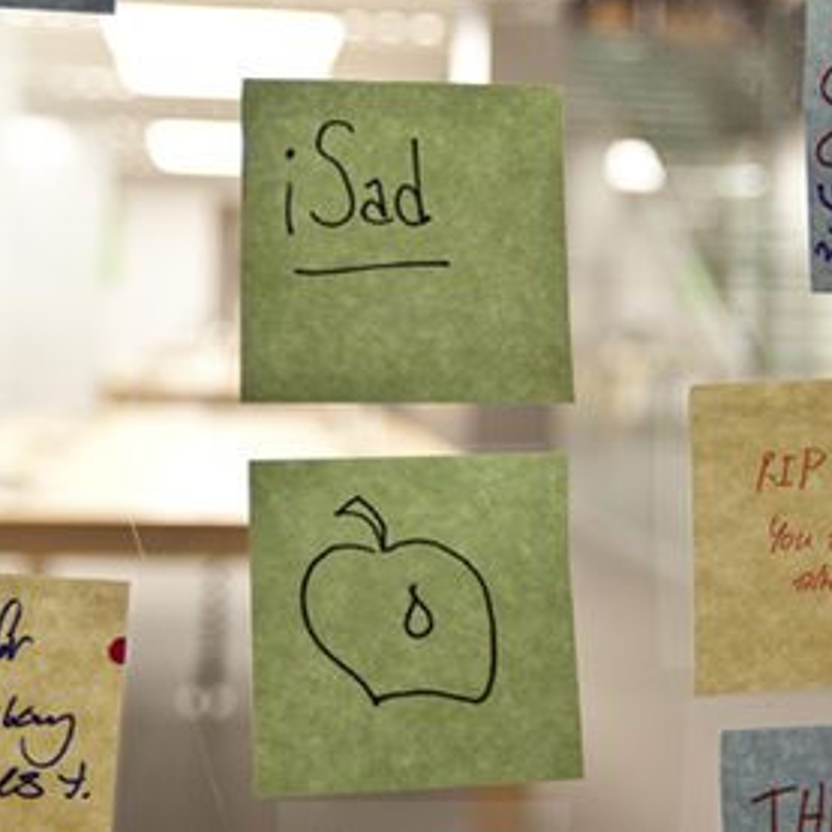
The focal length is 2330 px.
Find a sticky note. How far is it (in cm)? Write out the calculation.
Location: (409, 623)
Edges: (376, 791), (446, 458)
Size in the image = √((446 - 376)² + (791 - 458)²) = 340 px
Real size ≈ 8.1 cm
Distance from the camera = focal length · real size / size in the image = 2330 · 8.1 / 340 = 55.5 cm
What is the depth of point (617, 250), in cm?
57.1
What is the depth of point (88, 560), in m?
0.555
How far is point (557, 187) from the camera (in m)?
0.560
